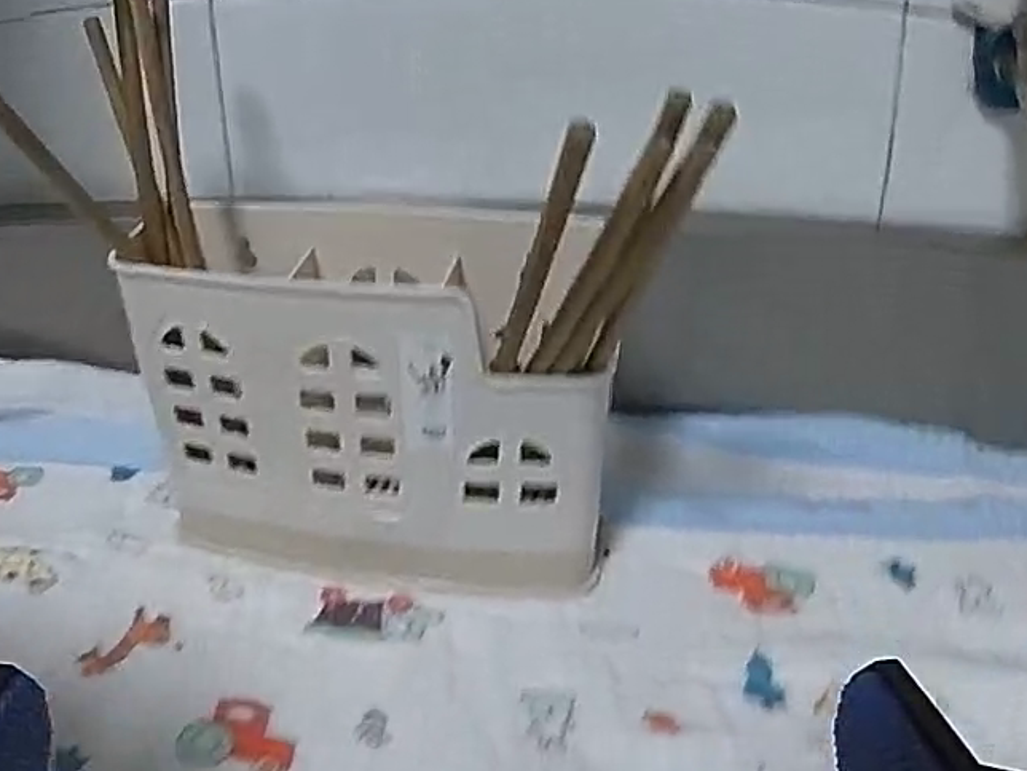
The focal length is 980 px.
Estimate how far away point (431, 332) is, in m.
0.343
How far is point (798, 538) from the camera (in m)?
0.427
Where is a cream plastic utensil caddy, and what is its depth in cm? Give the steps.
Location: (337, 425)
Edges: (349, 574), (367, 207)
Span in pixels = √((367 - 349)² + (574 - 207)²) = 367 px
Physical span ≈ 15.4 cm
Distance from the camera = focal length · physical span / span in pixels = 980 · 15.4 / 367 = 41.1 cm
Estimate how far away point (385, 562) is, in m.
0.412
